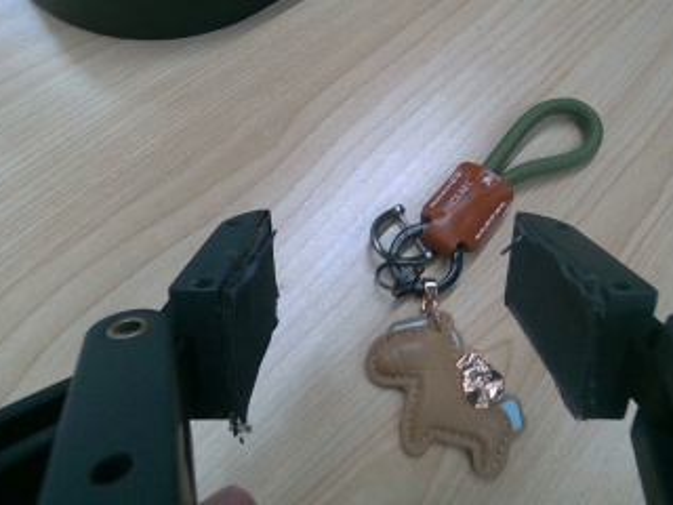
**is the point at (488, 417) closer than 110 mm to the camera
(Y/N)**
N

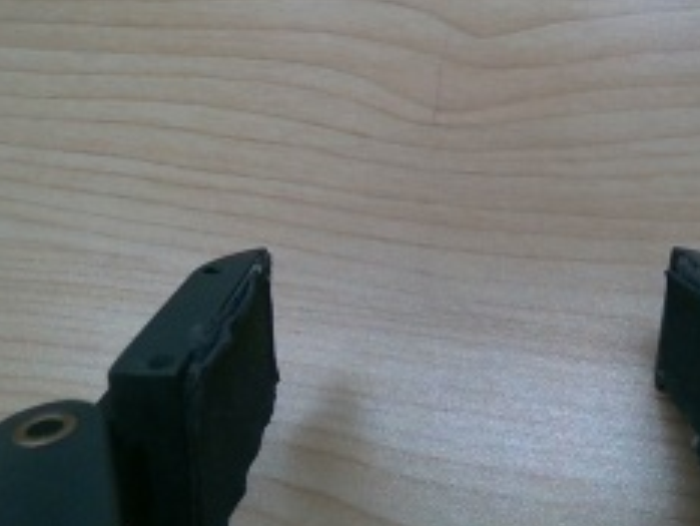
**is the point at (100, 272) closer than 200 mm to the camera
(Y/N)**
Y

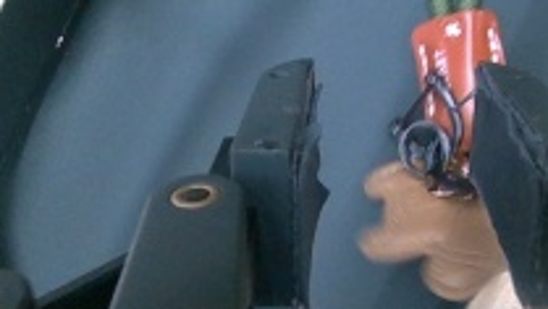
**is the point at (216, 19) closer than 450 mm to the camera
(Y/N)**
Y

